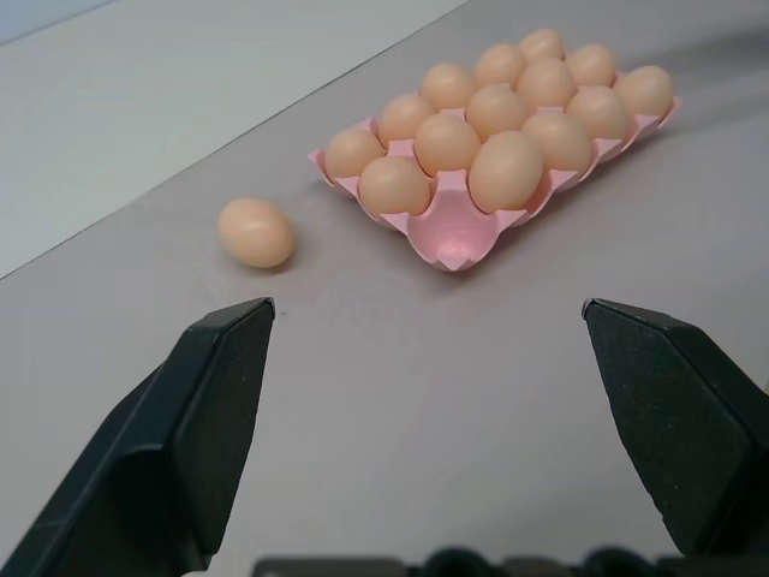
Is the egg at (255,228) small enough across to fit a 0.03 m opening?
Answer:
No
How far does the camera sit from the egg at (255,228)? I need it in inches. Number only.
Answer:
10.6
